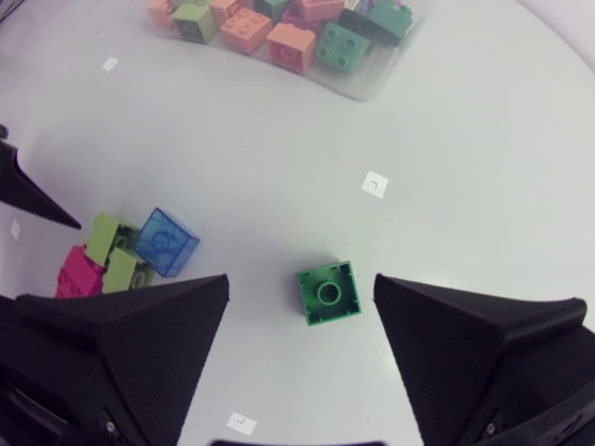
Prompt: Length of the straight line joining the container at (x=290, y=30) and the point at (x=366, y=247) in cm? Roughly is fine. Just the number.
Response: 15

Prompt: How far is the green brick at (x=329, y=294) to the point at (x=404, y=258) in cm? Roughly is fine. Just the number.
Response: 6

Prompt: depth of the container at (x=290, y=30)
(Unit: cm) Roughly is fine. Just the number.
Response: 15

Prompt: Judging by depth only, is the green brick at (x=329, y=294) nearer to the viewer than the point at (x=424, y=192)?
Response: yes

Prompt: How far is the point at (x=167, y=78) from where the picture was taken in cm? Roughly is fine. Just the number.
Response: 20

